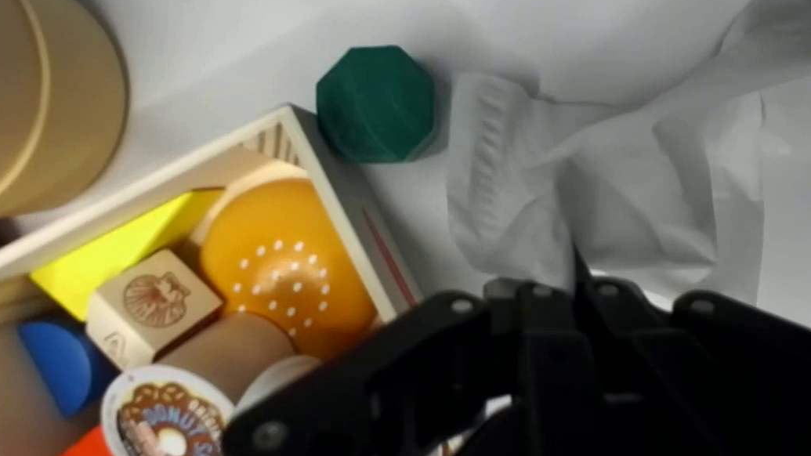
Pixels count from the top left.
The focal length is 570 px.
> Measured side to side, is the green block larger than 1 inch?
yep
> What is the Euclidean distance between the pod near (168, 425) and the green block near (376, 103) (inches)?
4.4 inches
